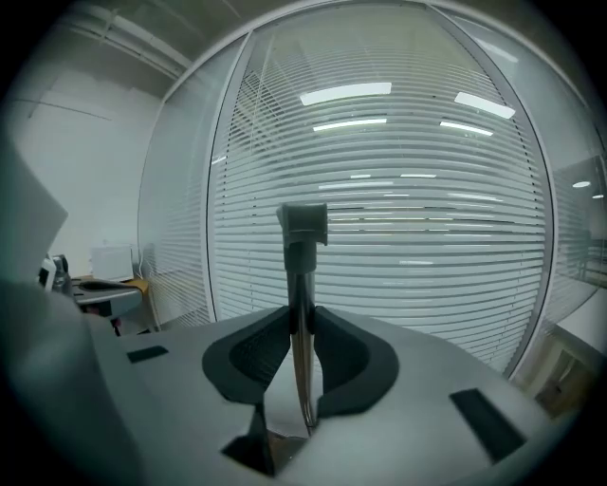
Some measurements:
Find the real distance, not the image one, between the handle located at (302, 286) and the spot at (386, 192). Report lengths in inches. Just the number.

8.9

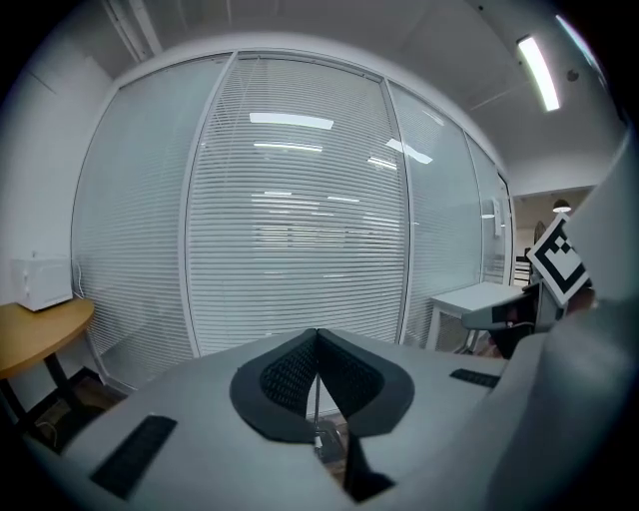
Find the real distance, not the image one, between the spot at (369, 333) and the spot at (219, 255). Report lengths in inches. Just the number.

27.7

